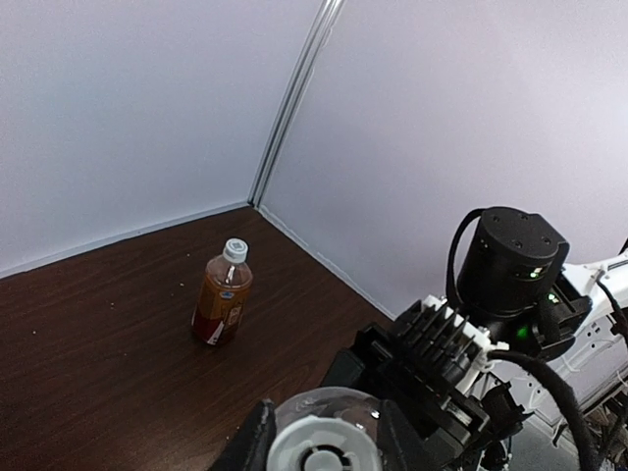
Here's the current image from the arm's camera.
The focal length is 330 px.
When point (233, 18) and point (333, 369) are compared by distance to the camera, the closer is point (333, 369).
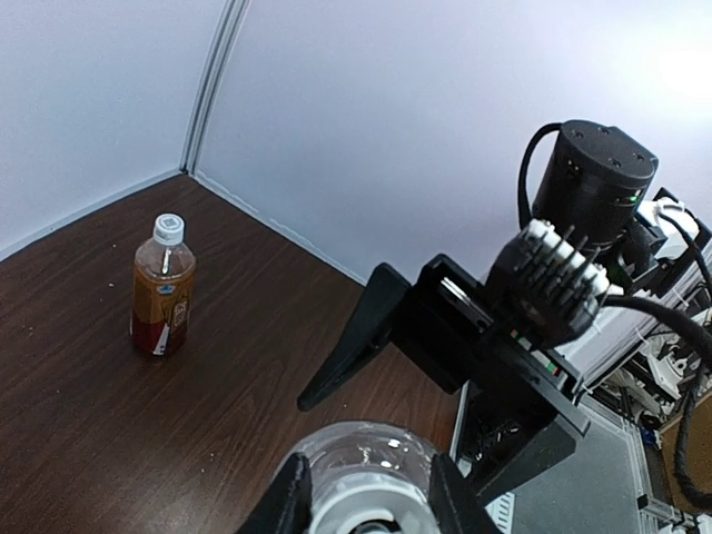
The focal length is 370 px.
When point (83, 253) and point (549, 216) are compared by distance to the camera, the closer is point (549, 216).
